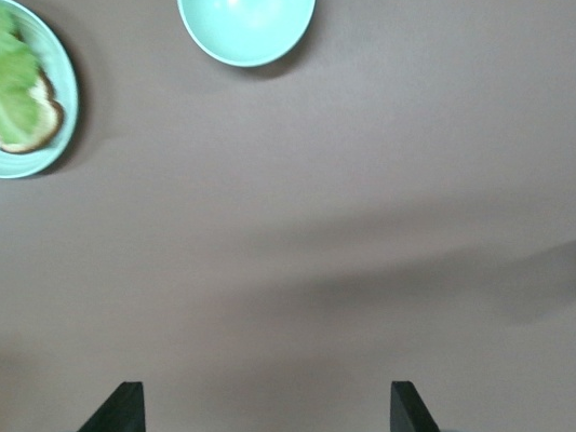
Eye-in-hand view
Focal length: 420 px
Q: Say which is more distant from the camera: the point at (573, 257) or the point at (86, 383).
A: point at (86, 383)
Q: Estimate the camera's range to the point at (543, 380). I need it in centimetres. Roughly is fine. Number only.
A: 49
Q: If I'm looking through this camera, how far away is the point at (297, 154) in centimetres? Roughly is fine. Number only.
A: 48
